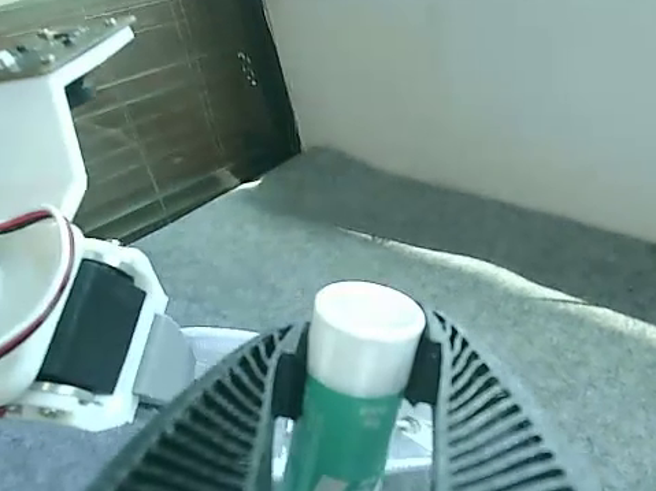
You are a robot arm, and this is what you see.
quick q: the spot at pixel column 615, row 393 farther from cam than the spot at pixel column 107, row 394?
yes

